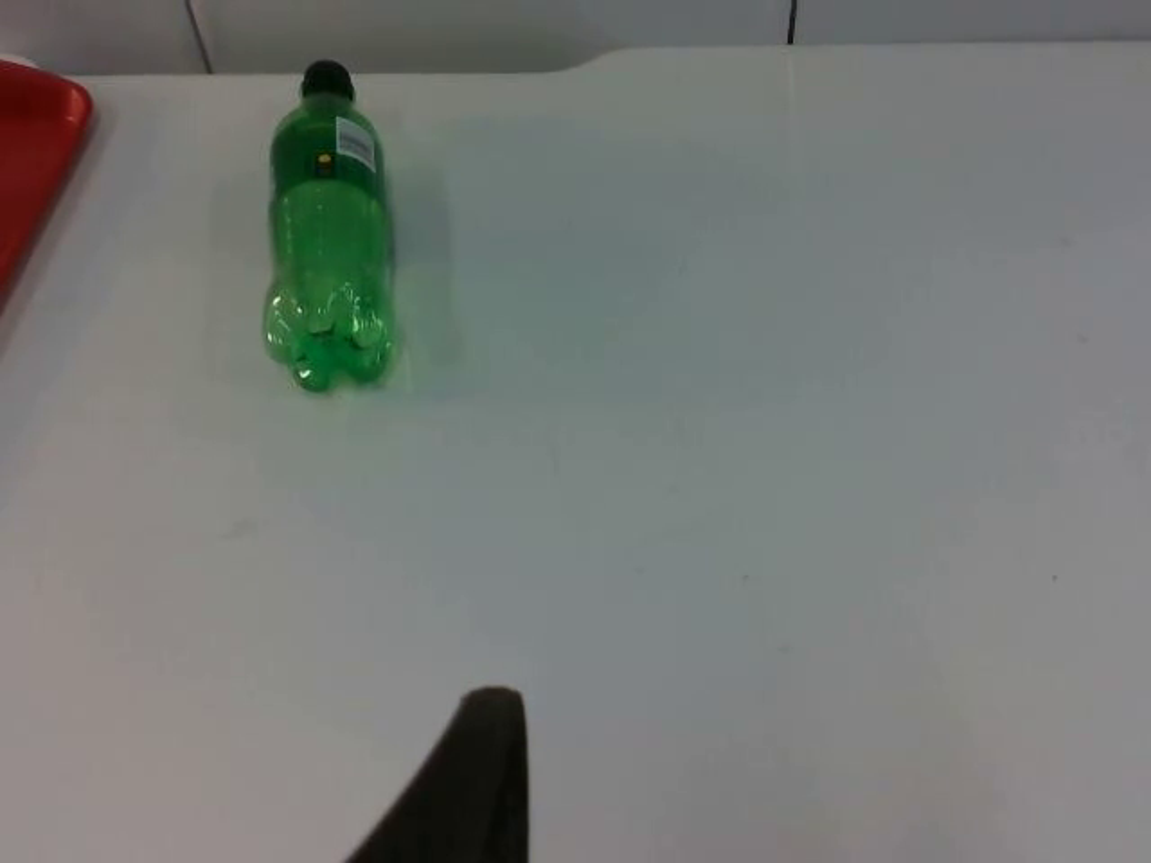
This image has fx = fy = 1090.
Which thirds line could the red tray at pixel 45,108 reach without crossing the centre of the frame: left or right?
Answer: left
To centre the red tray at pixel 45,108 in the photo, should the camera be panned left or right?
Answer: left
